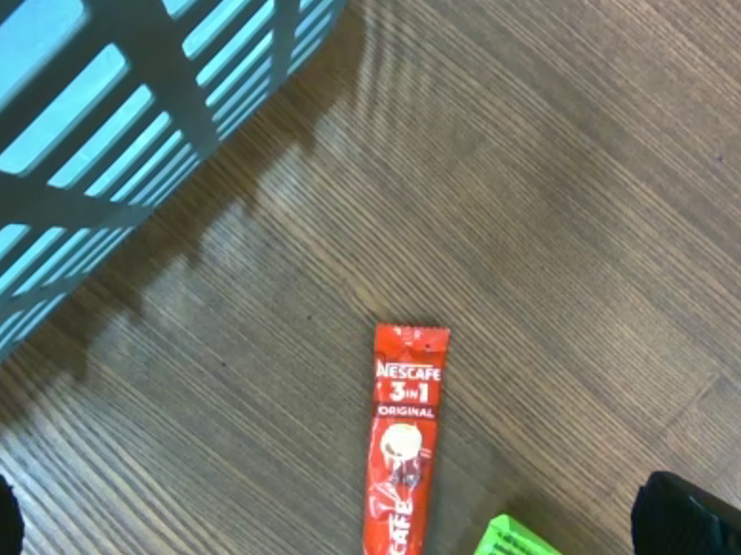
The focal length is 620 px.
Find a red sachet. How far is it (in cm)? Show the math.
Pixel: (411, 346)
Opposite edges: (366, 476), (429, 483)
Size in pixels = sqrt((429 - 366)^2 + (483 - 476)^2) = 63 px
Physical size: about 2.9 cm
Distance = focal length * physical size / size in pixels = 620 * 2.9 / 63 = 28.5 cm
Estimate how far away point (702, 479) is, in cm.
30.0
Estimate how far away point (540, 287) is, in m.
0.295
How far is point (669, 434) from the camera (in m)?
0.299
